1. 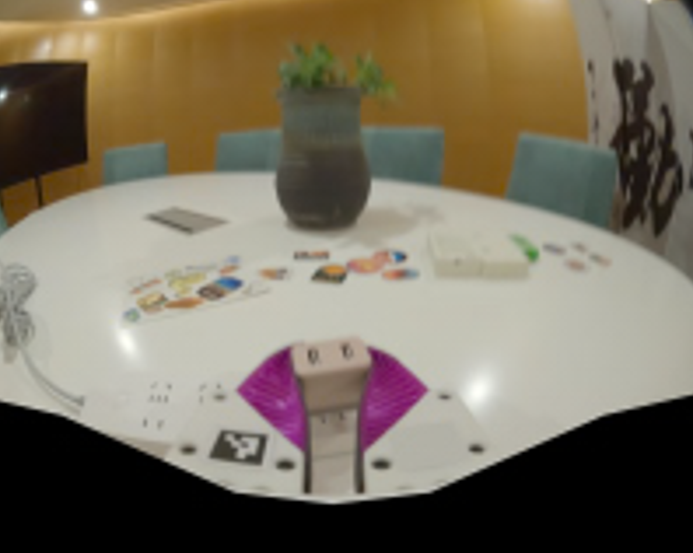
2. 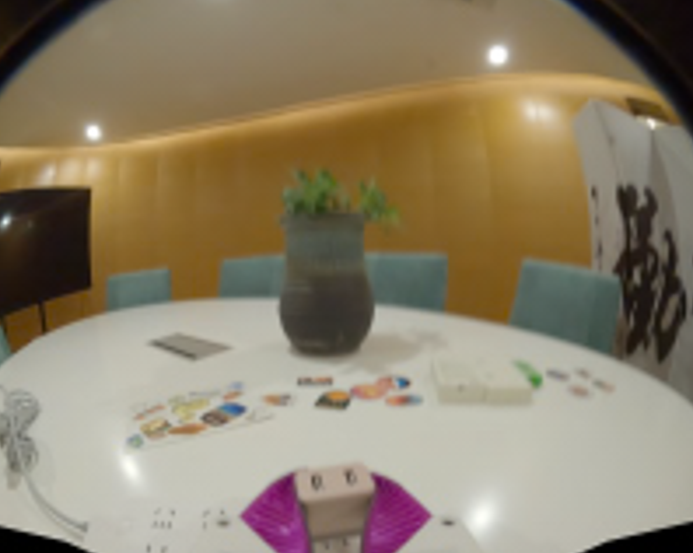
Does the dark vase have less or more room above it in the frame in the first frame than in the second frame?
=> Less
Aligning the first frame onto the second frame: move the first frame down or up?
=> Down
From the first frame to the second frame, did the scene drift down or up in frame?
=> Down
